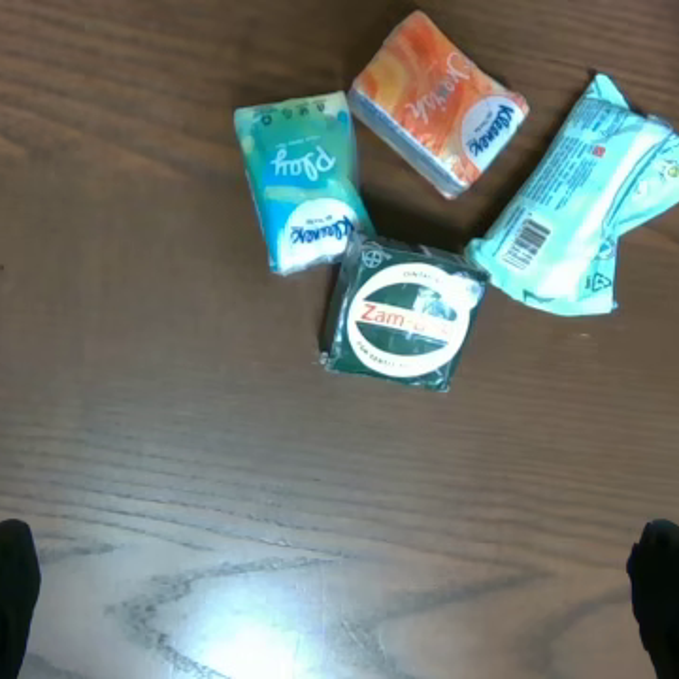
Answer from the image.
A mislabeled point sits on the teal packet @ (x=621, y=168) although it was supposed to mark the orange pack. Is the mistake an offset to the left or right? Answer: right
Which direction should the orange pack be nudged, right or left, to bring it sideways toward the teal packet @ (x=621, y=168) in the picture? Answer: right
